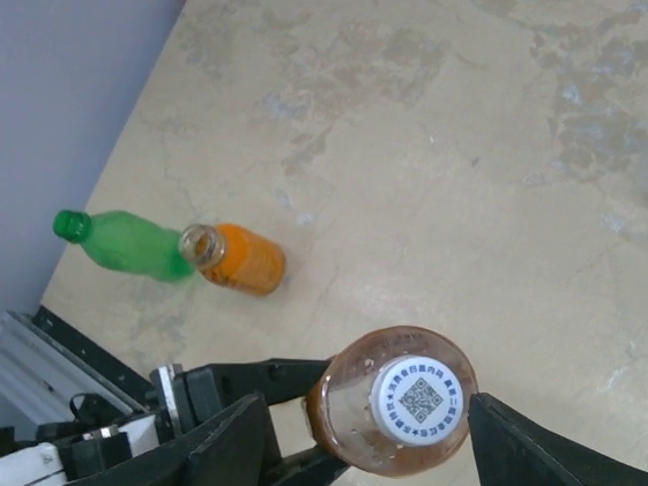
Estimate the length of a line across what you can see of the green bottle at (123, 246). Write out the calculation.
True size ≈ 6.0 cm
Endpoints: (118, 271), (131, 213)
Size in the image = √((131 − 118)² + (271 − 213)²) = 59 px
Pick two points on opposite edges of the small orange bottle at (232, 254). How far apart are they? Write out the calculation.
True size ≈ 5.9 cm
Endpoints: (222, 286), (241, 228)
Size in the image = √((241 − 222)² + (286 − 228)²) = 61 px
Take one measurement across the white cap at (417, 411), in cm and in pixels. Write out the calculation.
True size ≈ 3.0 cm
Endpoints: (417, 356), (417, 446)
Size in the image = 446 − 356 = 90 px
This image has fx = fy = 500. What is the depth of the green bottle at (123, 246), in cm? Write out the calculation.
Distance from the camera = focal length × true size ÷ size in the image = 500 × 6.0 ÷ 59 = 50.8 cm
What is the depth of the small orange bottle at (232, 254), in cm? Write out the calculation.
Distance from the camera = focal length × true size ÷ size in the image = 500 × 5.9 ÷ 61 = 48.4 cm
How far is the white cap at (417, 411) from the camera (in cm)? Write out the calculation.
Distance from the camera = focal length × true size ÷ size in the image = 500 × 3.0 ÷ 90 = 16.7 cm
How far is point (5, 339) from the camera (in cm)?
67.8
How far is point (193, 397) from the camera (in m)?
0.20
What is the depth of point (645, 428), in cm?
40.8
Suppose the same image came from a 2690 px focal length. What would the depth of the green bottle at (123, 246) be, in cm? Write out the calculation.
Distance from the camera = focal length × true size ÷ size in the image = 2690 × 6.0 ÷ 59 = 273.6 cm
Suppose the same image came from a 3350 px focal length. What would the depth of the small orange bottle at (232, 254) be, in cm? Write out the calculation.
Distance from the camera = focal length × true size ÷ size in the image = 3350 × 5.9 ÷ 61 = 324.0 cm
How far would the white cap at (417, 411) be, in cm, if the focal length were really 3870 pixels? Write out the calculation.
Distance from the camera = focal length × true size ÷ size in the image = 3870 × 3.0 ÷ 90 = 129.0 cm
